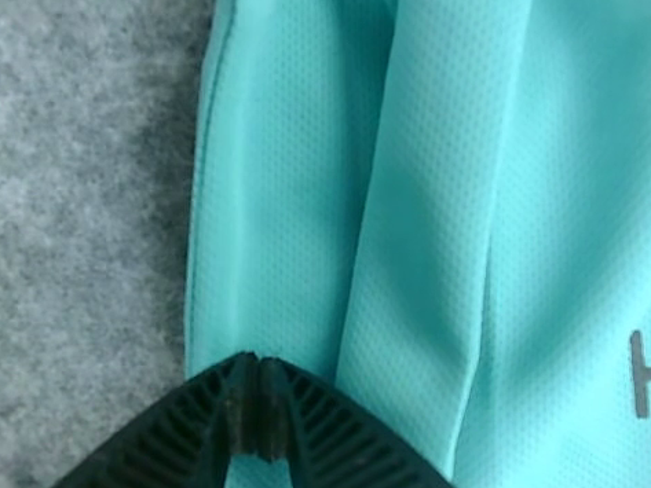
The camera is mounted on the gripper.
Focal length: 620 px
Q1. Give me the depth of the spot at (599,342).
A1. Approximately 0.117 metres.

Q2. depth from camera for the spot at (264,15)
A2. Approximately 0.113 metres.

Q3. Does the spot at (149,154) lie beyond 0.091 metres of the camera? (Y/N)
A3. Y.

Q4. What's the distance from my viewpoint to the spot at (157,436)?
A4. Approximately 0.094 metres.

